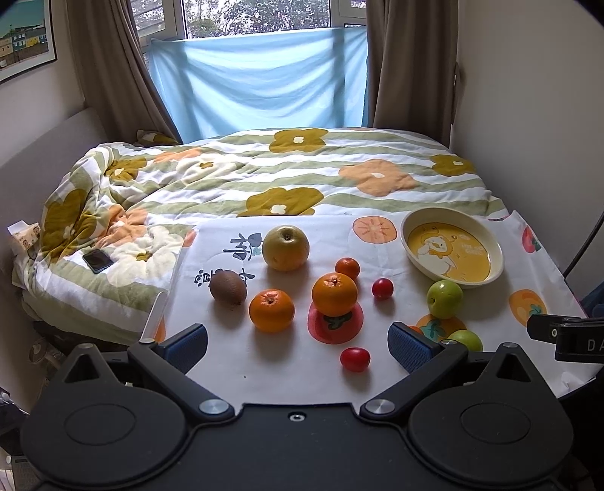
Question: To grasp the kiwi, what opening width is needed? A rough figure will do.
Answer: ~6 cm

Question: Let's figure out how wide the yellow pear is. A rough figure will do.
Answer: ~7 cm

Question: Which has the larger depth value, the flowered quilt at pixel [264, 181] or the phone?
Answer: The flowered quilt

